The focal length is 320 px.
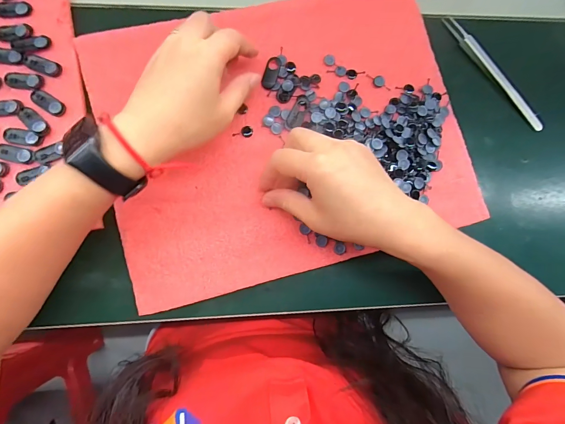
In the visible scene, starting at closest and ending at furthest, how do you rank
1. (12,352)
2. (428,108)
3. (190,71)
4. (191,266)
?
(190,71) → (191,266) → (428,108) → (12,352)

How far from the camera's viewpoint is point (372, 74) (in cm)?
31.7

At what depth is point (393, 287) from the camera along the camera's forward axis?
30.7 cm

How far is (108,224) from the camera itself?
0.28m

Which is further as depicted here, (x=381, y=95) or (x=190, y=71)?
(x=381, y=95)

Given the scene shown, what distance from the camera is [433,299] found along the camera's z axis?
29.6cm

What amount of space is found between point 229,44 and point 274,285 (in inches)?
8.00

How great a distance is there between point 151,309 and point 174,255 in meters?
0.05

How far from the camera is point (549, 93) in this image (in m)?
0.38

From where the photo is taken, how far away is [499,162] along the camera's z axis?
0.34m

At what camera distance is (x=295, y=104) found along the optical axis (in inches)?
12.12

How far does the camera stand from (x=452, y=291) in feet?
0.89

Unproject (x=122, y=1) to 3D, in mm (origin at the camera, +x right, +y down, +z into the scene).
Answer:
(-159, -210, 316)

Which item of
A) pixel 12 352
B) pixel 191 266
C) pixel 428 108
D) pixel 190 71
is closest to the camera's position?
pixel 190 71

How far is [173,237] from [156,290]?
0.160ft

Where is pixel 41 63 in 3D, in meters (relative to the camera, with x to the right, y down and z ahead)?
(-0.218, -0.134, 0.286)

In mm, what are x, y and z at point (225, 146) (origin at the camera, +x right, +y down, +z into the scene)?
(-54, -61, 298)

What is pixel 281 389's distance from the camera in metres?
0.24

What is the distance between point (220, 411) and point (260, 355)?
0.279ft

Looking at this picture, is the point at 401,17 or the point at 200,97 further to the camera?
the point at 401,17

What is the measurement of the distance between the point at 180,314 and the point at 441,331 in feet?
1.24

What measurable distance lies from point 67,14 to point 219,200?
22.7cm

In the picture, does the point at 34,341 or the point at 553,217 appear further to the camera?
the point at 34,341
